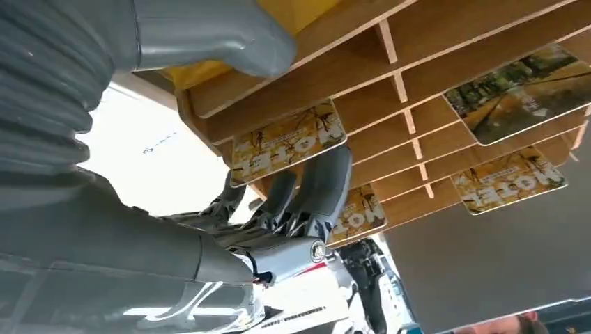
> Need to know how long the yellow hotel card seen at 288,140 is before moving on. Reply in plain English.
The real-world length of the yellow hotel card seen at 288,140 comes to approximately 0.06 m.
> From where this photo was taken, how far away is the yellow hotel card seen at 288,140? Reply in plain English.
The yellow hotel card seen at 288,140 has a depth from the camera of 0.14 m.
